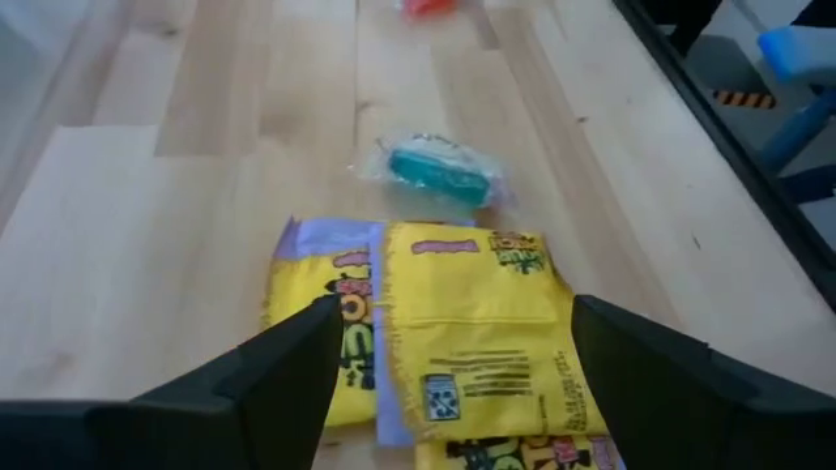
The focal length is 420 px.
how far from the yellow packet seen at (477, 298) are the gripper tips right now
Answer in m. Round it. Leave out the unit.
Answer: 0.03
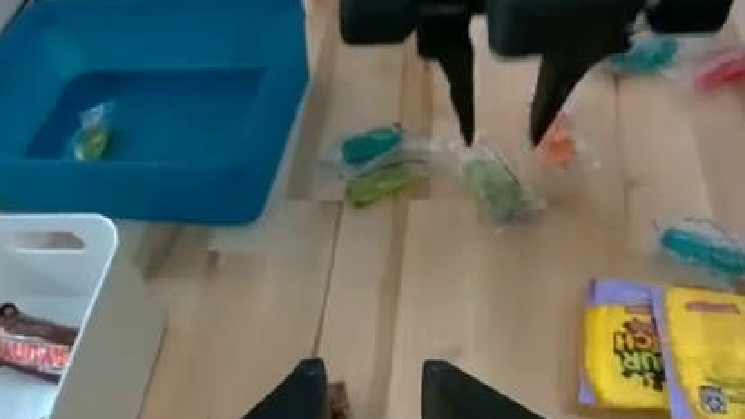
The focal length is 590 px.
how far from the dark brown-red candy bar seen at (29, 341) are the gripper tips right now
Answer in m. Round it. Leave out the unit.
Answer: 0.30
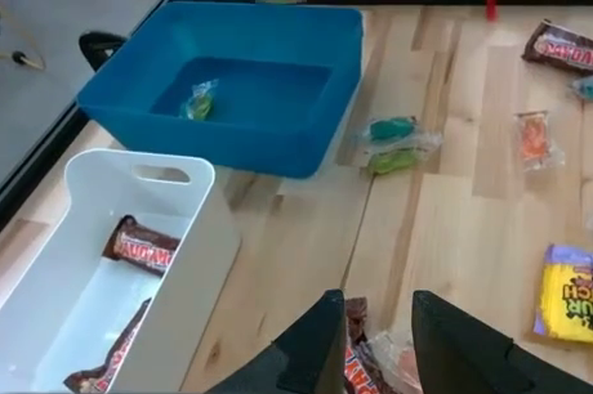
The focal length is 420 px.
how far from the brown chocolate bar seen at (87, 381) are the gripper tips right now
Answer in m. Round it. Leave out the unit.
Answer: 0.27
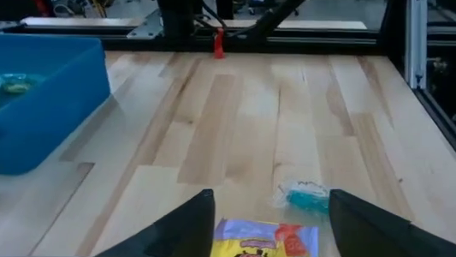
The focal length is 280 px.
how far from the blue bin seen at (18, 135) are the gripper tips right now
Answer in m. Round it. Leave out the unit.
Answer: 0.26
